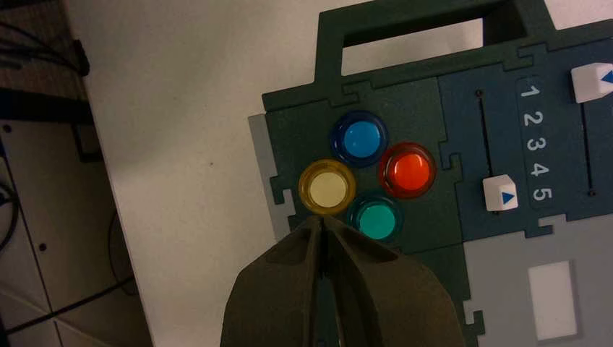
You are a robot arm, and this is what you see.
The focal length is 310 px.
Of the point at column 58, row 322 and the yellow button @ column 327, row 186, the one nearer the lens is the yellow button @ column 327, row 186.
Measured from the camera, the teal button @ column 376, row 220 is 173 millimeters away.
Ranking the point at column 324, row 232 and the point at column 302, row 132 by depth, the farther comes out as the point at column 302, row 132.
